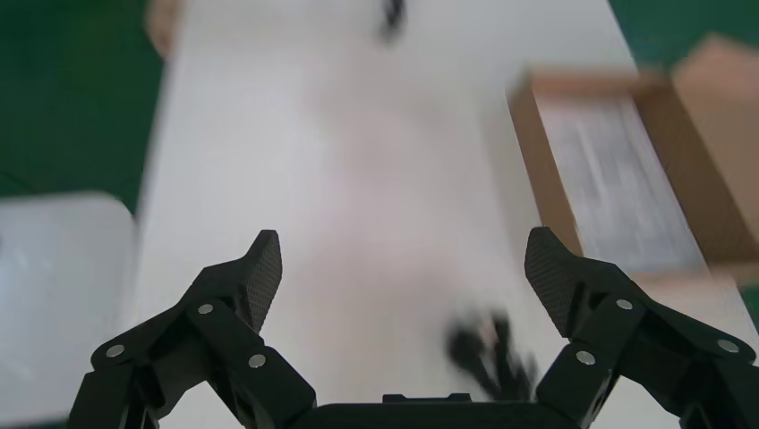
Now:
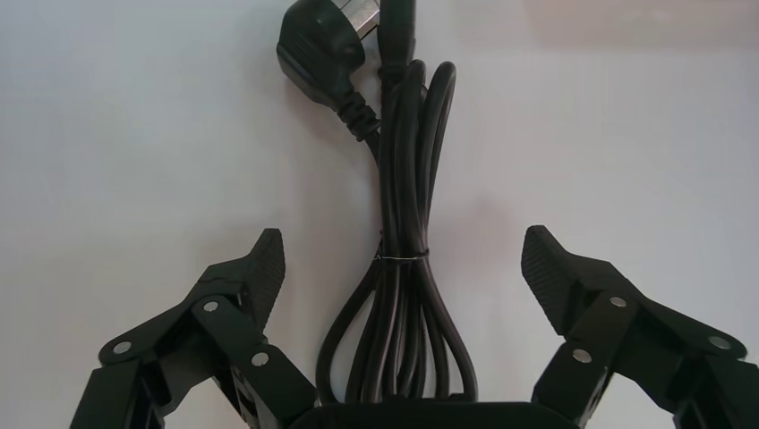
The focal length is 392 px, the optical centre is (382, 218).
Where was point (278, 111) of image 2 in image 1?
[443, 377]
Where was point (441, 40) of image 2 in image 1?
[521, 329]
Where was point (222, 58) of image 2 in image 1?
[415, 351]
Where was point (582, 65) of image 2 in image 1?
hidden
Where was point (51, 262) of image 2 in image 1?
out of view
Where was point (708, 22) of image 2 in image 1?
[678, 298]
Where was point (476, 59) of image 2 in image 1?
[541, 337]
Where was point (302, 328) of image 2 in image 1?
out of view
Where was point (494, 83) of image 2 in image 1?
[553, 350]
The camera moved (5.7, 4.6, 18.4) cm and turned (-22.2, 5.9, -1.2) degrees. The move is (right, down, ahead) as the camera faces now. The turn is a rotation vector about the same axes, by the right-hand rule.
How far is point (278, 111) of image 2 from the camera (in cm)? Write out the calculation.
In image 1: (443, 377)
Lens distortion: small
With the camera's turn undone = (443, 377) rotated by (22.2, -5.9, 1.2) degrees = (397, 217)
Shift in x = 397 − 278 = 119 px
Pixels from centre = 397 − 382 = 15 px
Depth = (focal length × move right − pixels from centre × move ahead) ÷ shift = (392 × 5.7 − 15 × 18.4) ÷ 119 = (2234.4 − 276) ÷ 119 = 1958.4 ÷ 119 = 16.5 cm
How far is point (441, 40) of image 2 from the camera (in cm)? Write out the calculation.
In image 1: (521, 329)
Lens distortion: small
With the camera's turn undone = (521, 329) rotated by (22.2, -5.9, 1.2) degrees = (472, 175)
Shift in y = 175 − 40 = 135 px
Pixels from centre = 175 − 218 = -43 px
Depth = (focal length × move down − pixels from centre × move ahead) ÷ shift = (392 × 4.6 − (-43) × 18.4) ÷ 135 = (1803.2 − (-791.2)) ÷ 135 = 2594.4 ÷ 135 = 19.2 cm
